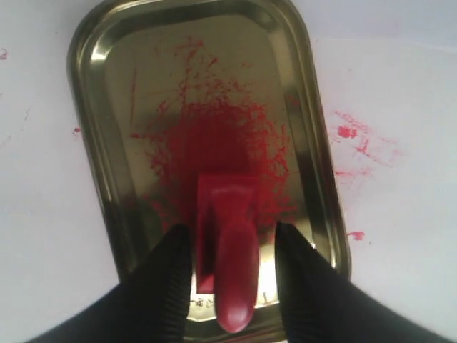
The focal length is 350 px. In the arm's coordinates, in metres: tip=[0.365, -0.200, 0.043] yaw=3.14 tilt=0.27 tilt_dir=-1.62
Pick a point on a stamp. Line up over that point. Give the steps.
Stamp: pixel (228, 250)
Where the gripper would land: (232, 249)
Error right in the image ≈ -0.001 m
Error up in the image ≈ 0.007 m
Image right, in the arm's axes = (cos(yaw), sin(yaw)) = (cos(3.14), sin(3.14)) = (-1.000, 0.002)
Image up, in the arm's axes = (-sin(yaw), cos(yaw)) = (-0.002, -1.000)
Move = error right × image right + error up × image up = -0.001 × (-1.000, 0.002) + 0.007 × (-0.002, -1.000) = (0.001, -0.007) m
New position = tip + move = (0.365, -0.200) + (0.001, -0.007) = (0.366, -0.207) m
Length of the move = √(0.001² + (-0.007)²) = 0.007 m
Already lined up (within 0.02 m)? 0.007 < 0.02, so yes
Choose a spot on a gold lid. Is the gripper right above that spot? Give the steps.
Gold lid: pixel (153, 57)
Where the gripper would land: (232, 249)
Error right in the image ≈ -0.029 m
Error up in the image ≈ 0.067 m
Image right, in the arm's axes = (cos(yaw), sin(yaw)) = (cos(3.14), sin(3.14)) = (-1.000, 0.002)
Image up, in the arm's axes = (-sin(yaw), cos(yaw)) = (-0.002, -1.000)
Move = error right × image right + error up × image up = -0.029 × (-1.000, 0.002) + 0.067 × (-0.002, -1.000) = (0.029, -0.067) m
New position = tip + move = (0.365, -0.200) + (0.029, -0.067) = (0.394, -0.267) m
Length of the move = √(0.029² + (-0.067)²) = 0.073 m
Lined up (within 0.02 m)? 0.073 ≥ 0.02, so no
